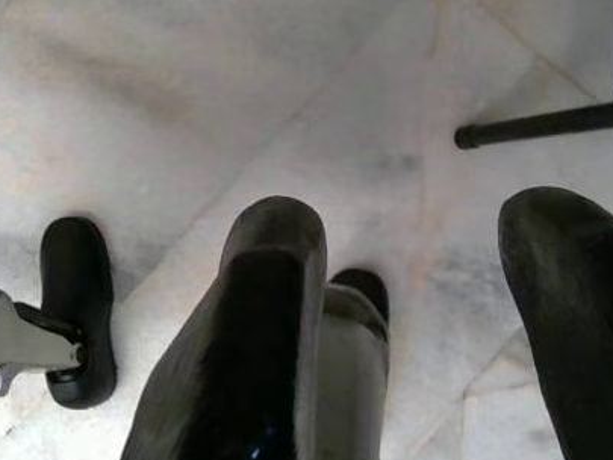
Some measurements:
hey which is further back, the spot at (571, 223) or the spot at (566, 29)

spot at (566, 29)

Estimate how far from the lens the spot at (410, 47) is. In m, please.

0.625

what is distance between the spot at (571, 223) and the spot at (106, 303)
In m, please.

0.615

If you stretched a string from the spot at (410, 47) straight to the spot at (566, 29), how long would it be, in m?

0.162

depth from camera for the spot at (351, 9)
In m, please.

0.629

Report the point-to-point distance between the spot at (326, 21) and the spot at (351, 9). In m, please.

0.030

How far into the scene is the spot at (6, 165), counting from the camera, in m?

0.667

